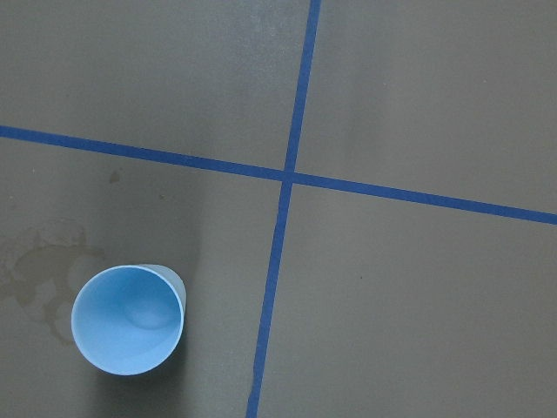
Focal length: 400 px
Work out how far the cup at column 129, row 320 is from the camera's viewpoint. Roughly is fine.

0.36 m

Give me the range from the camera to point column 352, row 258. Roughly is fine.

0.38 m

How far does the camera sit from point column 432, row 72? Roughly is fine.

0.39 m

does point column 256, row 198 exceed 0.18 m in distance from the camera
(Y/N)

Y

